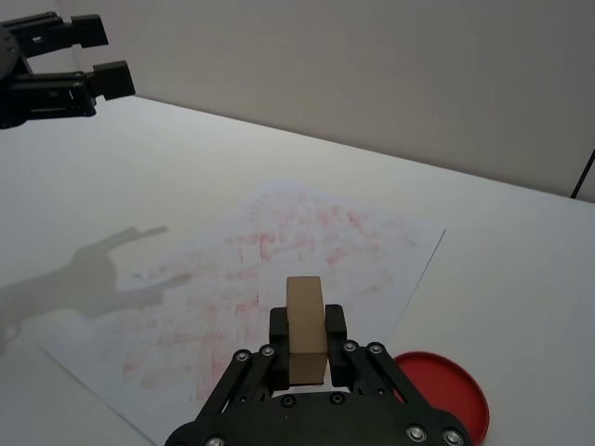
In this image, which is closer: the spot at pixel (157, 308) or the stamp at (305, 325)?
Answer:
stamp at (305, 325)
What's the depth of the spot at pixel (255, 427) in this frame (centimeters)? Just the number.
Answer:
10.1
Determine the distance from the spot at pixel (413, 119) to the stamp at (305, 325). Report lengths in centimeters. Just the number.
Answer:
42.6
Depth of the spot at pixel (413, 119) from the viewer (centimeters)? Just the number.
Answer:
50.8
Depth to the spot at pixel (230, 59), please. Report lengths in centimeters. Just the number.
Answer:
60.9
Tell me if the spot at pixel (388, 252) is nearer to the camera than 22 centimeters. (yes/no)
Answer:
no
